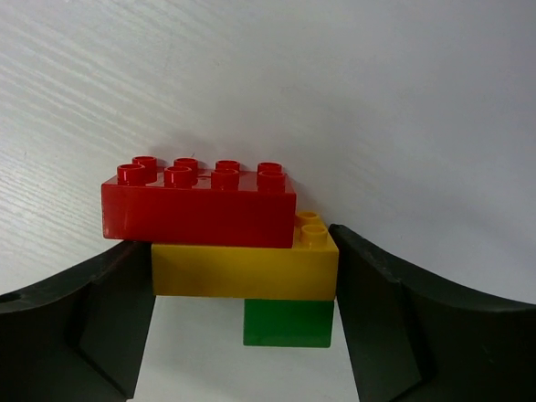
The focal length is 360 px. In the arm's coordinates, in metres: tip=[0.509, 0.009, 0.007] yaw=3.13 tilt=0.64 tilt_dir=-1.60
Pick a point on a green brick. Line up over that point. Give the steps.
Green brick: at (278, 323)
Where the gripper would land: (244, 231)
Gap right in the picture ≈ 0.011 m
Gap up in the picture ≈ -0.021 m
Picture right, in the arm's axes = (cos(yaw), sin(yaw)) = (cos(3.13), sin(3.13)) = (-1.000, 0.012)
Picture up, in the arm's axes = (-sin(yaw), cos(yaw)) = (-0.012, -1.000)
Move = gap right · picture right + gap up · picture up = 0.011 · (-1.000, 0.012) + (-0.021) · (-0.012, -1.000) = (-0.011, 0.021) m
Goal = tip + move = (0.509, 0.009) + (-0.011, 0.021) = (0.498, 0.030) m
Length of the move = √((-0.011)² + 0.021²) = 0.024 m
Lined up to begin with (within 0.02 m)? 0.024 ≥ 0.02, so no
